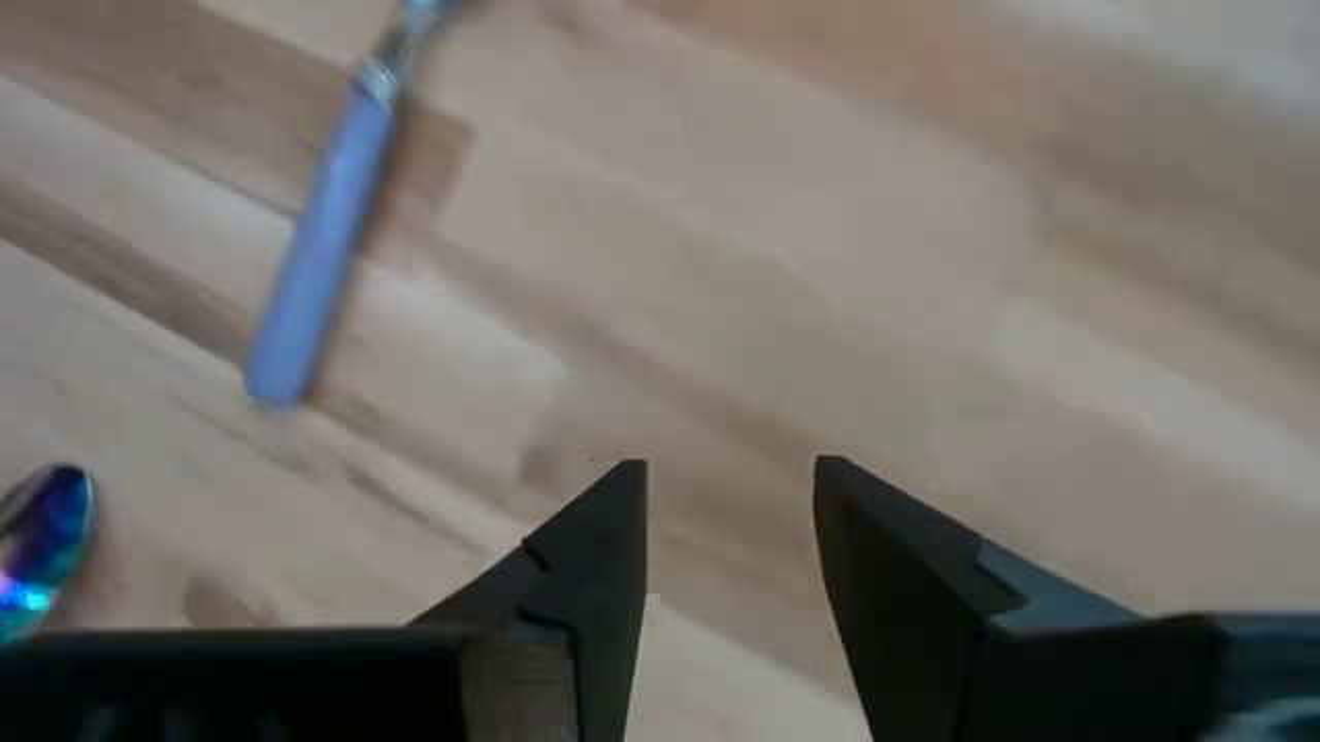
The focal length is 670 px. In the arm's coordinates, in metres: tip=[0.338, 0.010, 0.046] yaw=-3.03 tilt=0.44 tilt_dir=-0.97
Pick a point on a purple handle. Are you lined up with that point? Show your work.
Purple handle: at (328, 238)
Where the gripper would land: (765, 453)
Gap right in the image ≈ -0.115 m
Gap up in the image ≈ 0.056 m
Image right, in the arm's axes = (cos(yaw), sin(yaw)) = (cos(-3.03), sin(-3.03)) = (-0.994, -0.111)
Image up, in the arm's axes = (-sin(yaw), cos(yaw)) = (0.111, -0.994)
Move = gap right × image right + gap up × image up = -0.115 × (-0.994, -0.111) + 0.056 × (0.111, -0.994) = (0.121, -0.043) m
Goal = tip + move = (0.338, 0.010) + (0.121, -0.043) = (0.459, -0.033) m
Length of the move = √(0.121² + (-0.043)²) = 0.128 m
Lined up (within 0.02 m)? 0.128 ≥ 0.02, so no
